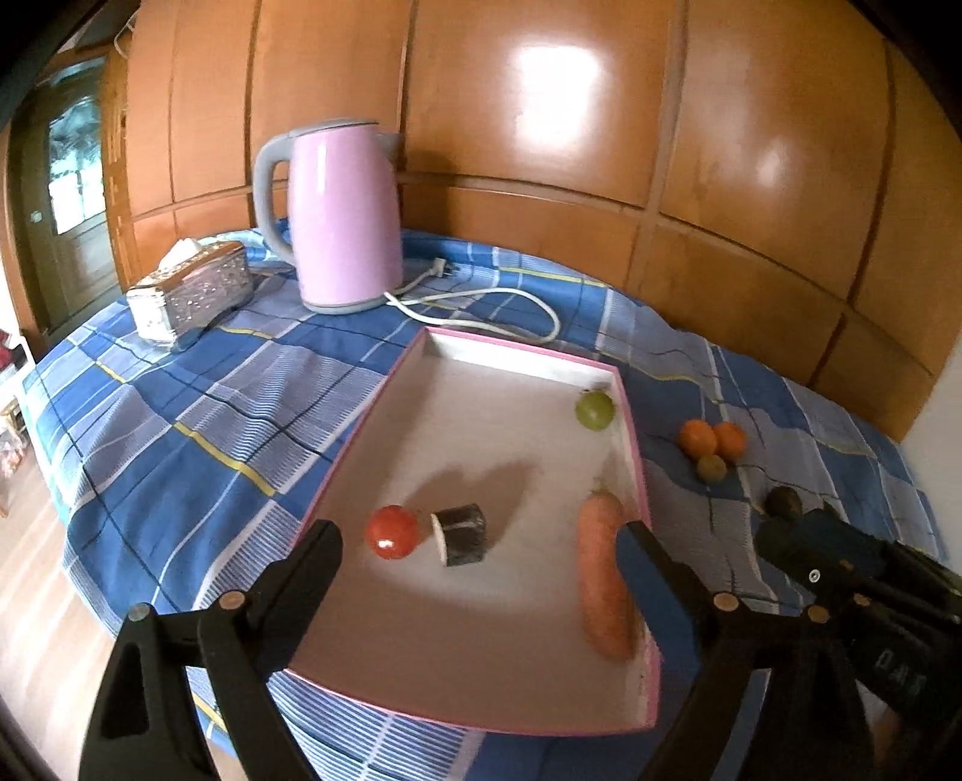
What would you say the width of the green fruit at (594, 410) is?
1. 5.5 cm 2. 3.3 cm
2
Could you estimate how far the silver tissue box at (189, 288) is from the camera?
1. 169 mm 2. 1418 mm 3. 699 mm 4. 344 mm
4
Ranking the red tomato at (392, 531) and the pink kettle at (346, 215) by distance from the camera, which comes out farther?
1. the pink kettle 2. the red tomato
1
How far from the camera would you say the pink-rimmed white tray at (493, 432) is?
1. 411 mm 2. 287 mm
2
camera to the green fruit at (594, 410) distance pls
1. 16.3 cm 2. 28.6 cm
2
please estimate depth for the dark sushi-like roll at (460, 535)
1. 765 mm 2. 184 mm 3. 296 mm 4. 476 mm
2
